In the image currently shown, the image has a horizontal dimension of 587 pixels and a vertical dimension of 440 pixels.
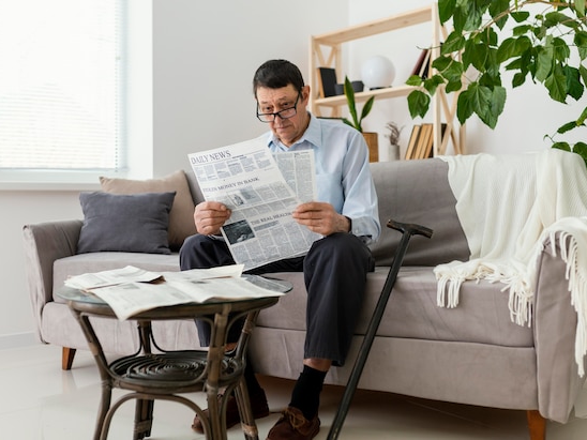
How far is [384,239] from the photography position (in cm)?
234

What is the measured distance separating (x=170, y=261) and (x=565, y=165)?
4.39 ft

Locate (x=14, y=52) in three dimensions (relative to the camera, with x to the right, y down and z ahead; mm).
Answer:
(-1314, -787, 3104)

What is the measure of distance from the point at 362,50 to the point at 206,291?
9.73 feet

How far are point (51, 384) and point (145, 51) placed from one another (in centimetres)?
175

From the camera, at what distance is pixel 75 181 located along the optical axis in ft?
10.8

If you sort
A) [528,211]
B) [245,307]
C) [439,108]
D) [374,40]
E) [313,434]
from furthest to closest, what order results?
1. [374,40]
2. [439,108]
3. [528,211]
4. [313,434]
5. [245,307]

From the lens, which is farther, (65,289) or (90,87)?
(90,87)

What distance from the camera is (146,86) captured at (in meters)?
3.33

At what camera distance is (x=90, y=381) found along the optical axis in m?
2.35

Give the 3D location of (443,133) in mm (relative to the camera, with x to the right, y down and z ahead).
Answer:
(737, -425, 3275)

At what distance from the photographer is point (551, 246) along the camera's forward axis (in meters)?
1.54

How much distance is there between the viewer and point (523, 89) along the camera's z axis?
3.06 metres

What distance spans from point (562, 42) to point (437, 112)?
124 cm

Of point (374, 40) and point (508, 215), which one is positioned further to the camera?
point (374, 40)

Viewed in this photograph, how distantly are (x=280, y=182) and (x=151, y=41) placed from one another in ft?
6.39

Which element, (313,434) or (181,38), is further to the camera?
(181,38)

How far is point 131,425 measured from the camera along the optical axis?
1855 mm

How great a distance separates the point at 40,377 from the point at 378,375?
1.33 metres

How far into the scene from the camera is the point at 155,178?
320 centimetres

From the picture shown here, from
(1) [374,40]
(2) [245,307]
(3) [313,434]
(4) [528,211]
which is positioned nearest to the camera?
(2) [245,307]

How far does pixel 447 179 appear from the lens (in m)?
2.29

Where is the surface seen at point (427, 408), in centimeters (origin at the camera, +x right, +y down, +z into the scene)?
(41, 58, 204)
